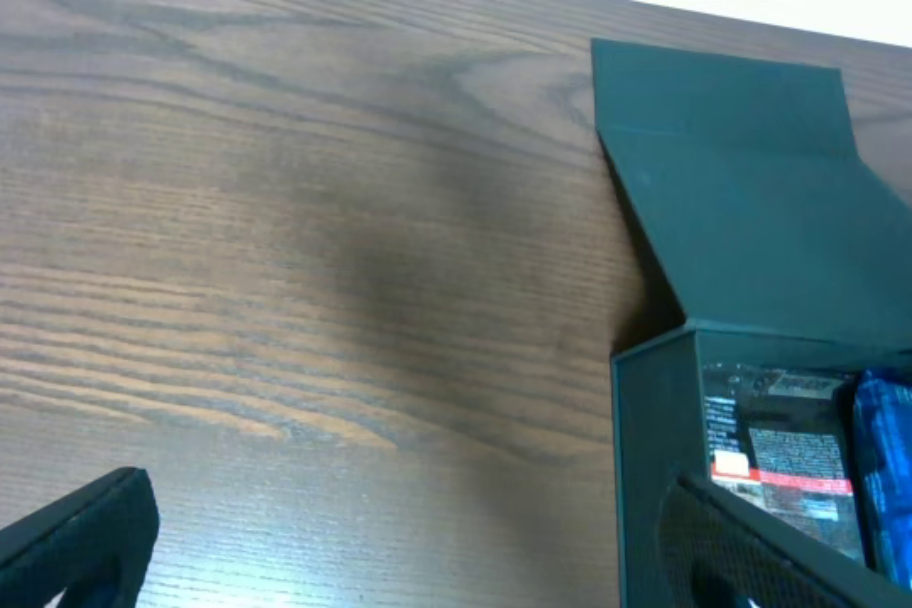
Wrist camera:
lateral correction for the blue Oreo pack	Right
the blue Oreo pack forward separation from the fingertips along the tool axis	0.177 meters
